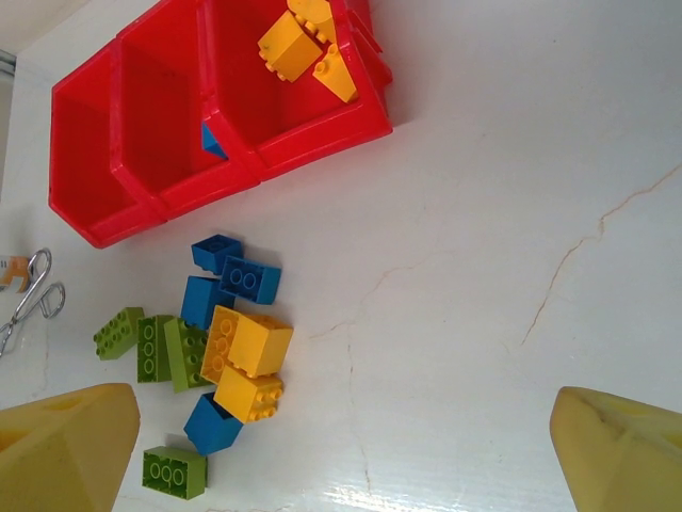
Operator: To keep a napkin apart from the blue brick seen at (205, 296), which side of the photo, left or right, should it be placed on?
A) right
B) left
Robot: A)
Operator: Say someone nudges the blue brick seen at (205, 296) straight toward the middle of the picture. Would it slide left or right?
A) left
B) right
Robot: B)
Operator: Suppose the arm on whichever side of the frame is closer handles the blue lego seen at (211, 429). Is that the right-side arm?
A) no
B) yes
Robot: A)
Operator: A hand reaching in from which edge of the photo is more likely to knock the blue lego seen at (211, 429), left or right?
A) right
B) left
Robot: B)
